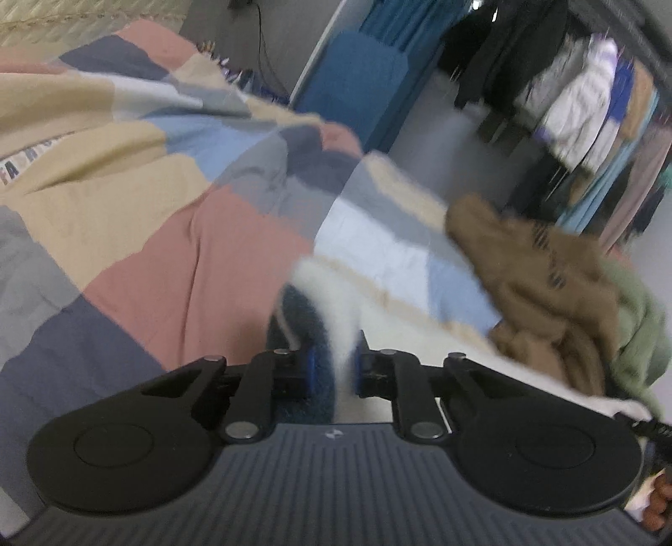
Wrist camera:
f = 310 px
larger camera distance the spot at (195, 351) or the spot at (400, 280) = the spot at (400, 280)
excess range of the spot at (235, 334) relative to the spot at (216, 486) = 21 cm
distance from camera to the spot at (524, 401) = 6 cm
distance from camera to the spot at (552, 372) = 40 cm
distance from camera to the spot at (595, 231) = 137 cm
